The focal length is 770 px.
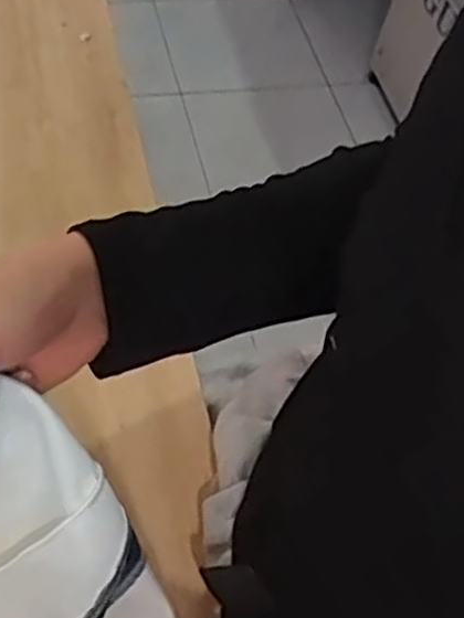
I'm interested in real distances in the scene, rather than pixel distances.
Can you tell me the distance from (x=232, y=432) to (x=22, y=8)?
566 millimetres

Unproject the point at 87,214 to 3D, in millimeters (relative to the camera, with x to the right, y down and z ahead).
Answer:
(-139, -90, 730)

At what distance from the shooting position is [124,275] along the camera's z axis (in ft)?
1.349

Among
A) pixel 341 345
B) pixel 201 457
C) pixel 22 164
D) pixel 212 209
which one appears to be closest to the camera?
pixel 341 345

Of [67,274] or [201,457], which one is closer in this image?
[67,274]

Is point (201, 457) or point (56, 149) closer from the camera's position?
point (201, 457)

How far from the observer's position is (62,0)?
859mm

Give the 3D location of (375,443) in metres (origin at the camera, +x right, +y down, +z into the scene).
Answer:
(0.063, 0.060, 0.353)

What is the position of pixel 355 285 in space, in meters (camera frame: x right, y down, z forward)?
(0.054, -0.010, 0.356)

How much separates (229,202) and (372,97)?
6.246 ft

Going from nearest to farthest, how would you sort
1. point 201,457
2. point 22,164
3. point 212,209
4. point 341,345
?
point 341,345
point 212,209
point 201,457
point 22,164

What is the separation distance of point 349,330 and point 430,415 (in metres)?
0.051

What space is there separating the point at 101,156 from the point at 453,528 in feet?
1.758

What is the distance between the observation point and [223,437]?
541mm

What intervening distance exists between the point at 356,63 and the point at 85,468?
2055 mm

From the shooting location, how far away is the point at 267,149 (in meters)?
2.222

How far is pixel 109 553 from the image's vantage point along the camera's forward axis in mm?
383

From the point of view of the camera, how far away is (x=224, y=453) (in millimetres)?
530

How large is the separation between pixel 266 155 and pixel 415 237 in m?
1.914

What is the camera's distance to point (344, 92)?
223.4 cm

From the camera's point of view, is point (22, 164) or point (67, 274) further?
point (22, 164)

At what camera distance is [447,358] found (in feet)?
1.144

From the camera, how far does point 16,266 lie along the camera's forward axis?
1.184 ft
